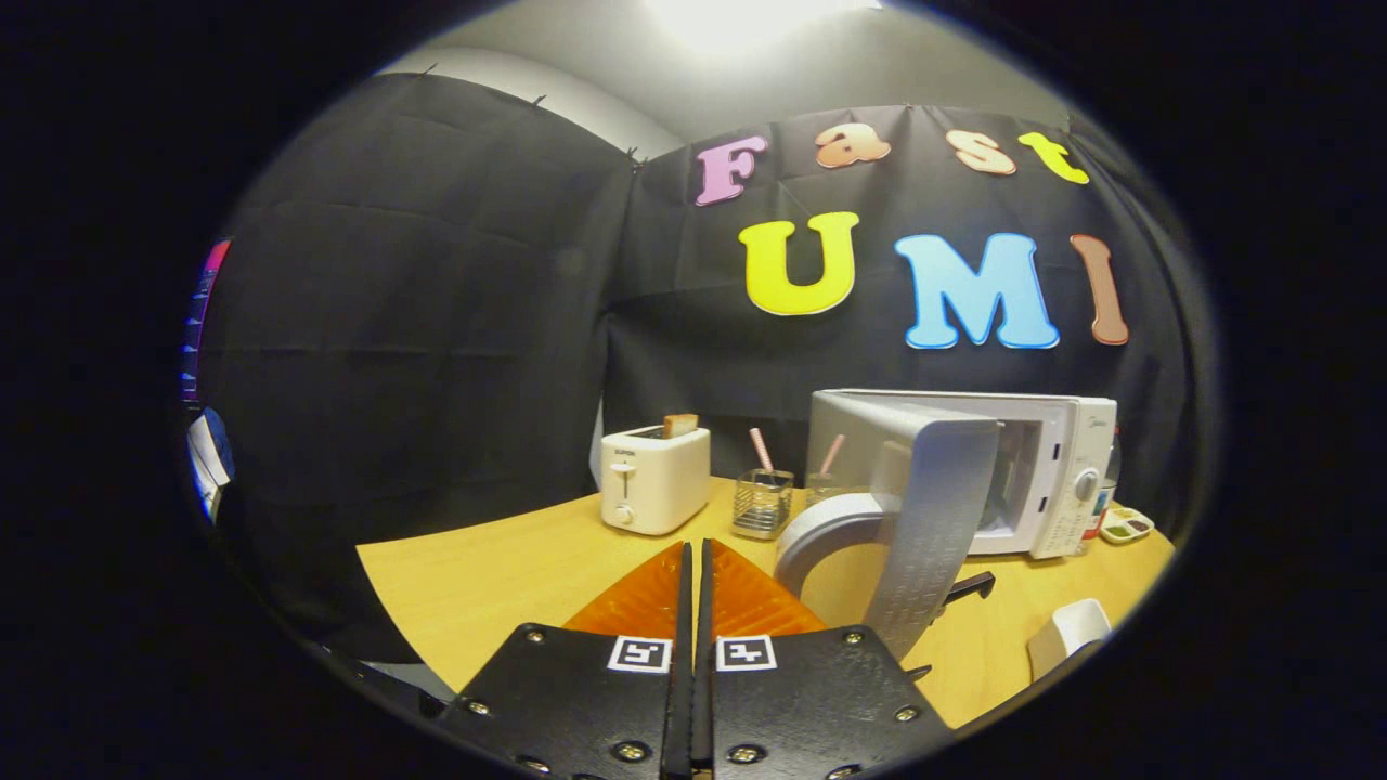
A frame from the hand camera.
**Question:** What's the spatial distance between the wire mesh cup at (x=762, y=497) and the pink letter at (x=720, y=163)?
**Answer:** about 117.2 cm

